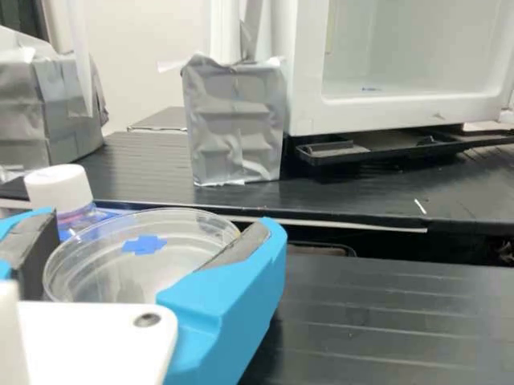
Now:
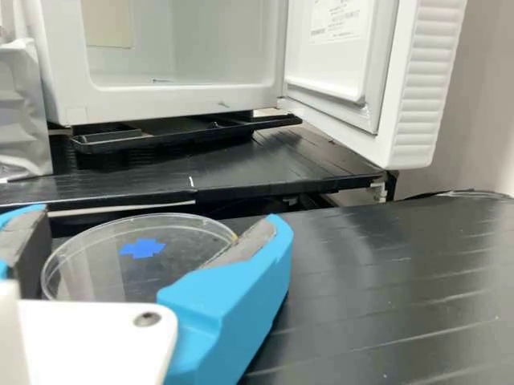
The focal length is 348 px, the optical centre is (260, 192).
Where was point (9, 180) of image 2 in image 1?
[245, 182]
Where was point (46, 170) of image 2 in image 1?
[274, 176]
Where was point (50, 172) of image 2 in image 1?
[277, 177]
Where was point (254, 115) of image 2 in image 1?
[465, 128]
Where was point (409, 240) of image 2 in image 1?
out of view
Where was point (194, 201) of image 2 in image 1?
[426, 230]
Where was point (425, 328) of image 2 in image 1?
out of view
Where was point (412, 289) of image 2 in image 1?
out of view
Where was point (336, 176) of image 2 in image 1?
out of view
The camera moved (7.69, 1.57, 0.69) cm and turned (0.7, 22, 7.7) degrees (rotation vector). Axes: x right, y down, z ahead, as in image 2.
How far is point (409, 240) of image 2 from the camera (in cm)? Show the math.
In image 1: out of view, so can't triangulate
Depth ≈ 21.5 cm
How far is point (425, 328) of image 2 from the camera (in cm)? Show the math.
In image 1: out of view, so can't triangulate
Depth ≈ 14.6 cm
